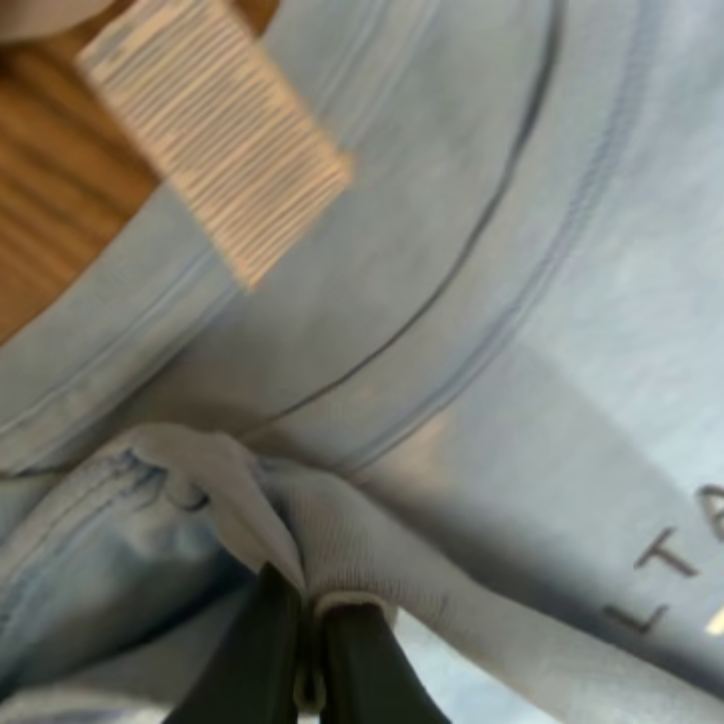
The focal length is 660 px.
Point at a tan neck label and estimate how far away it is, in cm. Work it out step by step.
Location: (179, 69)
Edge pixels: (159, 171), (282, 78)
Size in the image = sqrt((282 - 159)^2 + (171 - 78)^2) = 154 px
Actual size ≈ 2.7 cm
Distance from the camera = focal length * actual size / size in the image = 660 * 2.7 / 154 = 11.6 cm
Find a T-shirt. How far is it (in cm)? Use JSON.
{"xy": [596, 334], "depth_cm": 12.9}
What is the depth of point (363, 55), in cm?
11.4
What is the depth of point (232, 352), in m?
0.13
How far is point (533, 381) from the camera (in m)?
0.13
